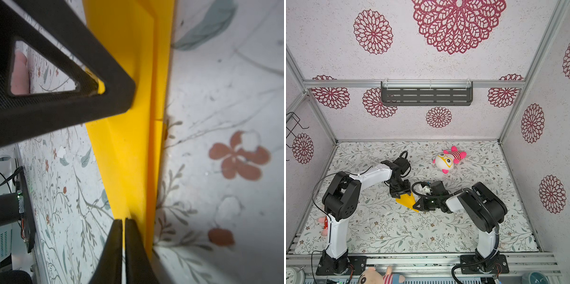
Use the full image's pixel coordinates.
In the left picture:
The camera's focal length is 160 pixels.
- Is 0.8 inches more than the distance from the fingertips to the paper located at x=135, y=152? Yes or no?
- no
